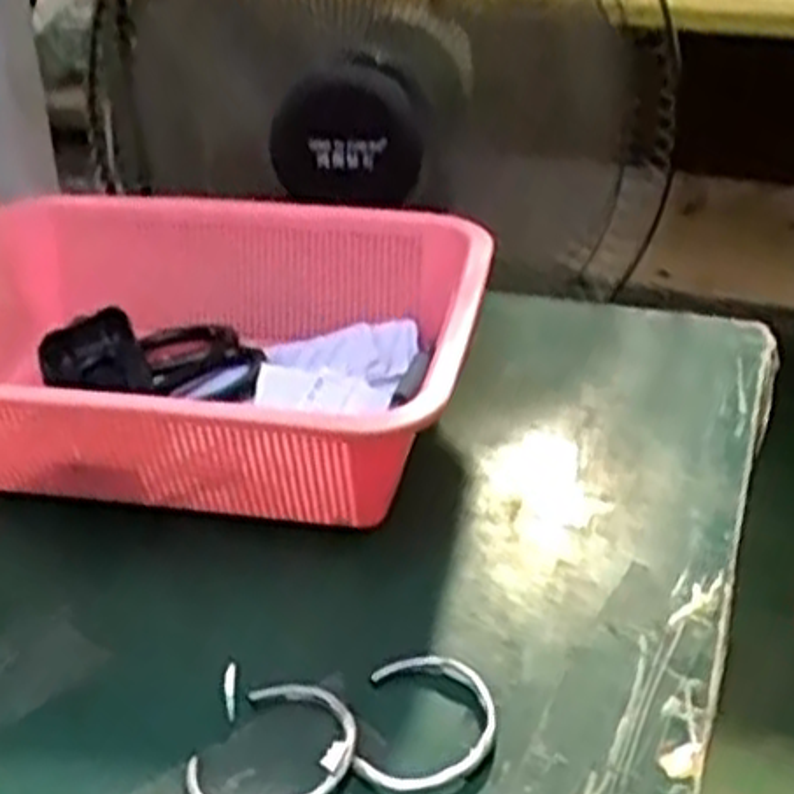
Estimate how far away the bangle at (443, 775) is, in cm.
44.6
